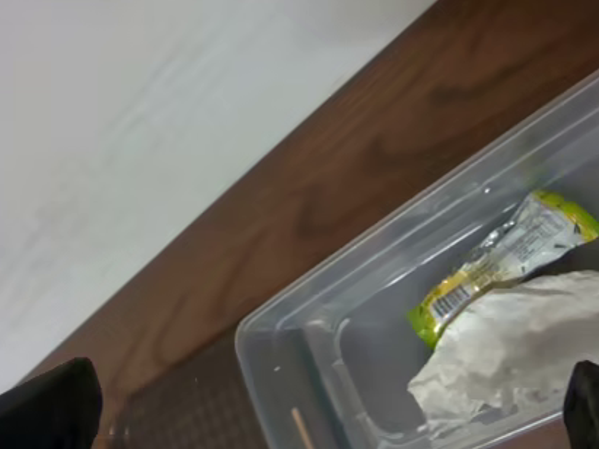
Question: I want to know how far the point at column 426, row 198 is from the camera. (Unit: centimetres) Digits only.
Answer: 29.9

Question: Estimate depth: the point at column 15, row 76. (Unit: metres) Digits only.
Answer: 0.309

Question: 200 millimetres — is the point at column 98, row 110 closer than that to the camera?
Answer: no

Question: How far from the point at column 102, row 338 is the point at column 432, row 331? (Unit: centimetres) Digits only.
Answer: 45.4

